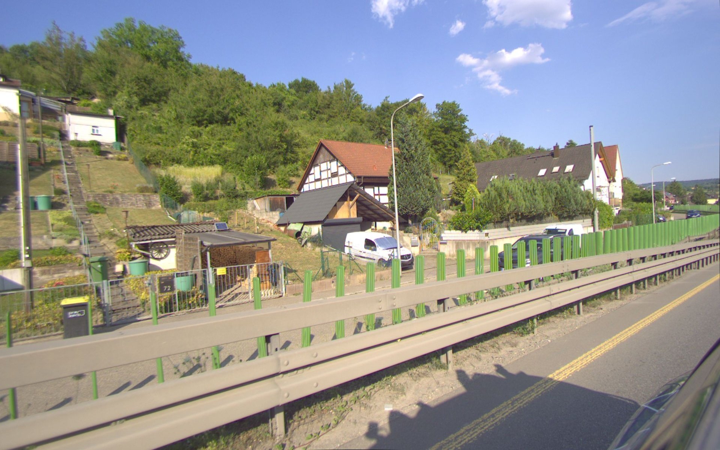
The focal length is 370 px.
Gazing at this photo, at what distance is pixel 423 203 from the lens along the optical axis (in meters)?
24.4

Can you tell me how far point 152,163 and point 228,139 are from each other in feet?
31.4

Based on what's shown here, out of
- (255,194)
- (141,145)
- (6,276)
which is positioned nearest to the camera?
(6,276)

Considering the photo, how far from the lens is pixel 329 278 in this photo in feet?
48.4

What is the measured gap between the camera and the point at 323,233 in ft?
73.0

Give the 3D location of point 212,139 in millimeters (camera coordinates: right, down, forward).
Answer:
(-16970, -9313, 44288)

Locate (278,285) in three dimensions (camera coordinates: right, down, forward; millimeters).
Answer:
(-2906, 2372, 14038)

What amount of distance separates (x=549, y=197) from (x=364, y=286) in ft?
58.2

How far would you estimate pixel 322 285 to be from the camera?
14.5 metres

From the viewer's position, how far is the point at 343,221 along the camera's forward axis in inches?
903

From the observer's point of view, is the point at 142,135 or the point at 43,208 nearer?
the point at 43,208

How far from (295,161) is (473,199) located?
23.6 meters

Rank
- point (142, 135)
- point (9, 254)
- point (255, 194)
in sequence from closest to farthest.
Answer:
1. point (9, 254)
2. point (255, 194)
3. point (142, 135)

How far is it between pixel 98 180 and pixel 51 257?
20.0 metres

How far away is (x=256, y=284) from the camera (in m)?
14.2

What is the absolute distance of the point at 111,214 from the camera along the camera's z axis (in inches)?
963

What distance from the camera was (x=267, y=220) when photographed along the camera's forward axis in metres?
27.8

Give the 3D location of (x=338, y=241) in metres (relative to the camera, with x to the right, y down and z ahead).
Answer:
(-1.02, 1.22, 22.98)

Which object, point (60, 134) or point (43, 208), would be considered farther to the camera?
point (60, 134)

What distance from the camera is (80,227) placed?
20.8m

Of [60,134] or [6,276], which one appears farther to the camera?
[60,134]

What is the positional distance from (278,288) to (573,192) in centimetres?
2433

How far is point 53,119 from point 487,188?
49697 mm
